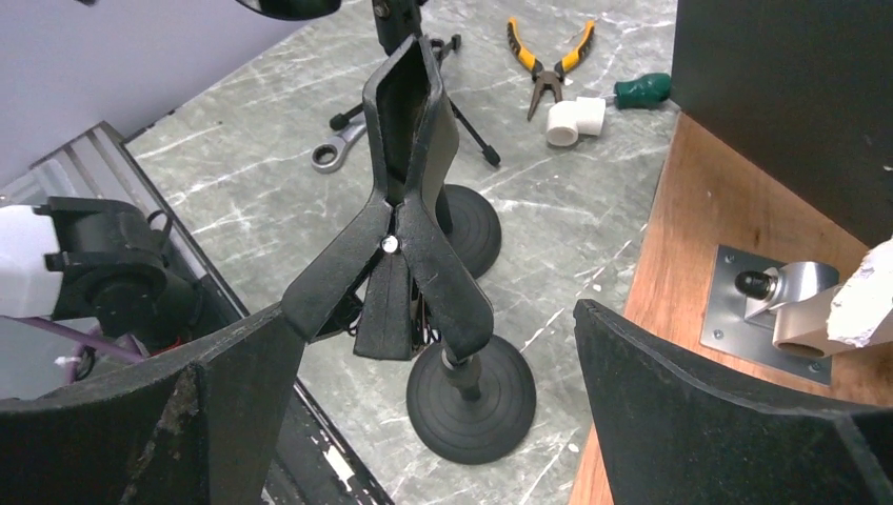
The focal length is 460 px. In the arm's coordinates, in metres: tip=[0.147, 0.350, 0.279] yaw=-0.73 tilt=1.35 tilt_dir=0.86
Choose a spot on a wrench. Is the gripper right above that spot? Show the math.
Wrench: at (330, 153)
Where the gripper would land: (437, 307)
Offset right in the image ≈ -0.164 m
Offset up in the image ≈ 0.282 m
Image right, in the arm's axes = (cos(yaw), sin(yaw)) = (cos(-0.73), sin(-0.73)) = (0.745, -0.667)
Image up, in the arm's axes = (-sin(yaw), cos(yaw)) = (0.667, 0.745)
Move = offset right × image right + offset up × image up = -0.164 × (0.745, -0.667) + 0.282 × (0.667, 0.745) = (0.066, 0.319) m
New position = tip + move = (0.147, 0.350) + (0.066, 0.319) = (0.213, 0.669) m
Length of the move = √(0.066² + 0.319²) = 0.326 m
Lined up (within 0.02 m)? 0.326 ≥ 0.02, so no
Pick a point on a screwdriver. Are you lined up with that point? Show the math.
Screwdriver: at (640, 94)
Where the gripper would land: (437, 307)
Offset right in the image ≈ 0.182 m
Offset up in the image ≈ 0.326 m
Image right, in the arm's axes = (cos(yaw), sin(yaw)) = (cos(-0.73), sin(-0.73)) = (0.745, -0.667)
Image up, in the arm's axes = (-sin(yaw), cos(yaw)) = (0.667, 0.745)
Move = offset right × image right + offset up × image up = 0.182 × (0.745, -0.667) + 0.326 × (0.667, 0.745) = (0.353, 0.121) m
New position = tip + move = (0.147, 0.350) + (0.353, 0.121) = (0.500, 0.471) m
Length of the move = √(0.353² + 0.121²) = 0.373 m
Lined up (within 0.02 m)? 0.373 ≥ 0.02, so no
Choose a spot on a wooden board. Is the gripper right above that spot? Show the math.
Wooden board: at (723, 205)
Where the gripper would land: (437, 307)
Offset right in the image ≈ 0.239 m
Offset up in the image ≈ 0.189 m
Image right, in the arm's axes = (cos(yaw), sin(yaw)) = (cos(-0.73), sin(-0.73)) = (0.745, -0.667)
Image up, in the arm's axes = (-sin(yaw), cos(yaw)) = (0.667, 0.745)
Move = offset right × image right + offset up × image up = 0.239 × (0.745, -0.667) + 0.189 × (0.667, 0.745) = (0.304, -0.019) m
New position = tip + move = (0.147, 0.350) + (0.304, -0.019) = (0.451, 0.331) m
Length of the move = √(0.304² + (-0.019)²) = 0.305 m
Lined up (within 0.02 m)? 0.305 ≥ 0.02, so no
